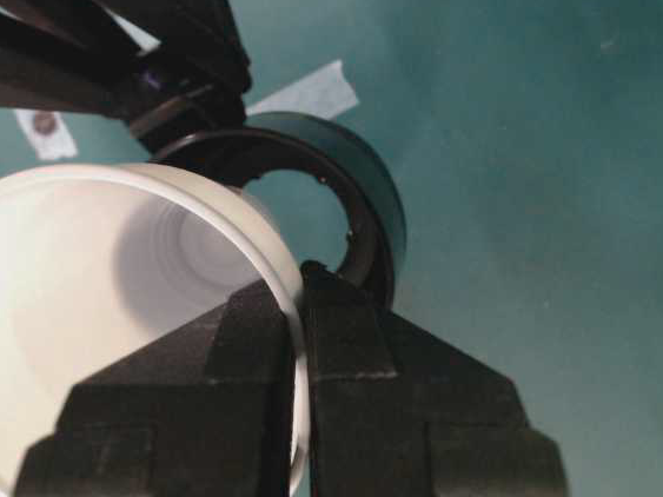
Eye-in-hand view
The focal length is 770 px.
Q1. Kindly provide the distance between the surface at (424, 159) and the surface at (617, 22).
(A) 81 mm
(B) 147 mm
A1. (A)

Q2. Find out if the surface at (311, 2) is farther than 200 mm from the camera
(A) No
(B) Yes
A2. (B)

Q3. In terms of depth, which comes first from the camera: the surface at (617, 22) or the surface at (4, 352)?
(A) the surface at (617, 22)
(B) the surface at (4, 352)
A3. (B)

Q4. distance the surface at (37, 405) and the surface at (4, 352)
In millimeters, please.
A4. 13 mm

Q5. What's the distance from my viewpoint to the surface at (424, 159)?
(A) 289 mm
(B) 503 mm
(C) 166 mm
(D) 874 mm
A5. (A)

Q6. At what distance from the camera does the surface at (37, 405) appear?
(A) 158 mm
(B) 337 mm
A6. (A)

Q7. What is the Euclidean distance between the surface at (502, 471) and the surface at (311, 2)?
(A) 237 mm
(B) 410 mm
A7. (A)

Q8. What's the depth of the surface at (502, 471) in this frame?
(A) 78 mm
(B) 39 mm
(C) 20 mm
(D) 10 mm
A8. (A)

